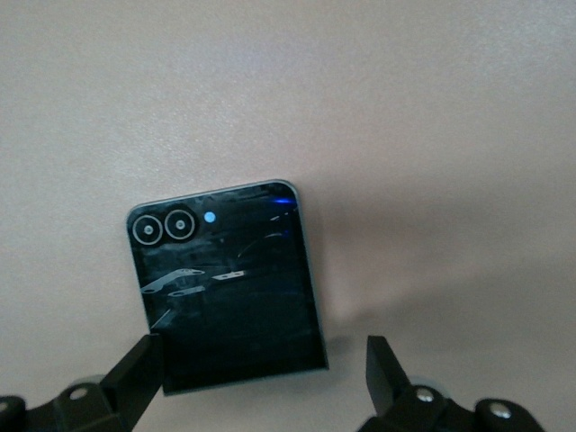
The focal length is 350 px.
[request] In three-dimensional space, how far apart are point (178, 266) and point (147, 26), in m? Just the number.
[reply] 0.101
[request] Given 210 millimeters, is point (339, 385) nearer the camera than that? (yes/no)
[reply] yes
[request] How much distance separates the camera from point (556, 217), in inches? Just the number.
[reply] 5.9
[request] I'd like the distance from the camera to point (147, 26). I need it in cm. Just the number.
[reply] 14.4
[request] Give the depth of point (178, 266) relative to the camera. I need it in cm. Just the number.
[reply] 14.3
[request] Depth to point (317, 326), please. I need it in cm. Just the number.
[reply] 14.8
